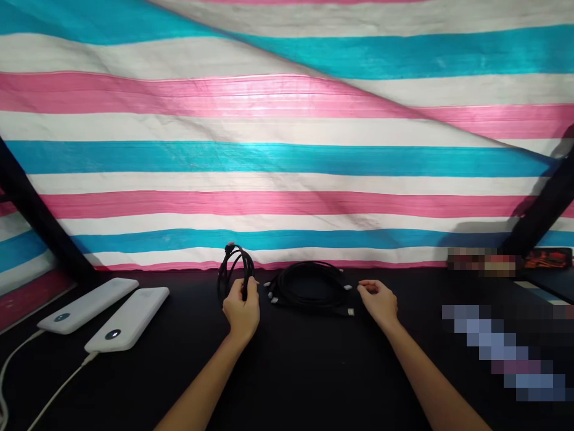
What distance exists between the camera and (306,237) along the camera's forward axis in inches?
20.02

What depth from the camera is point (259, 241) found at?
0.52 metres

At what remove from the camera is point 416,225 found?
48.6 cm

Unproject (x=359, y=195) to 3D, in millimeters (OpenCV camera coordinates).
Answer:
(165, -60, 440)

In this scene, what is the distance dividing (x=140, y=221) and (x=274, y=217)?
320 mm

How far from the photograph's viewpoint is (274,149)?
1.303 feet

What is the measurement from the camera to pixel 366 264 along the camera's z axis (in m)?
0.54

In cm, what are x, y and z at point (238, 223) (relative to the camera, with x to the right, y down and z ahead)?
(-11.5, 2.4, 47.3)

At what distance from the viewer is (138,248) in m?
0.52

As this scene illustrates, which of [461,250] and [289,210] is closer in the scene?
[289,210]

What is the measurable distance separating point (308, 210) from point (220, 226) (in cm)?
21.8

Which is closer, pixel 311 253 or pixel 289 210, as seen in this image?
pixel 289 210

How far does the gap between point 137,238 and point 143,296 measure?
0.601 feet

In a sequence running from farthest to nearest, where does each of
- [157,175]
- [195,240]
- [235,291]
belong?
[195,240], [157,175], [235,291]

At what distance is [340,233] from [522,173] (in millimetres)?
416

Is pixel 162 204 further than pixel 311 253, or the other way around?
pixel 311 253

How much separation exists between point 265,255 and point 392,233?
34.1 centimetres

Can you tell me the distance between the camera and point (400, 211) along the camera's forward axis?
457 millimetres

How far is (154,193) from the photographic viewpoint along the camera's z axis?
1.417 feet

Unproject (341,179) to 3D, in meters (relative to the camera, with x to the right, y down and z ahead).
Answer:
(0.118, -0.104, 0.421)

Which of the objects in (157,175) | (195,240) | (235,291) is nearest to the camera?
(235,291)

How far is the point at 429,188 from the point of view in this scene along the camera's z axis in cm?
41.5

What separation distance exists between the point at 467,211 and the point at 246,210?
1.713ft
